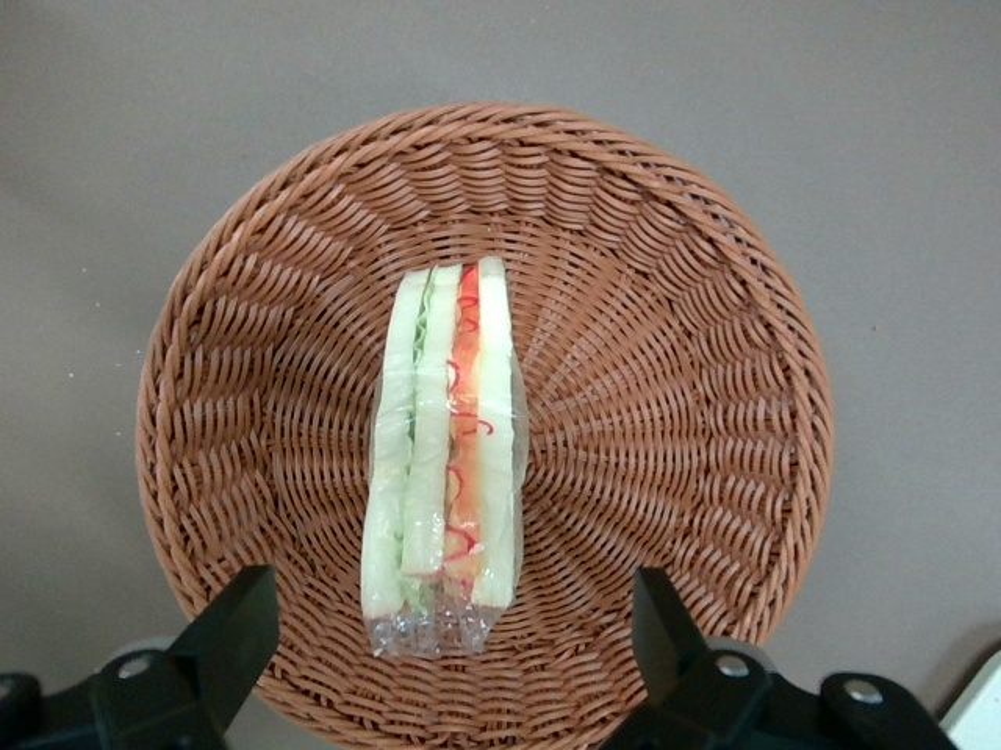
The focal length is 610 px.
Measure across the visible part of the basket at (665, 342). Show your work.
Real size ≈ 28.9 cm
Edges: (138, 425), (831, 425)
Apparent size = 831 - 138 = 693 px
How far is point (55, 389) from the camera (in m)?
0.302
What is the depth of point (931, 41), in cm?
28.5
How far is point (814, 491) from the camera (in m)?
0.256
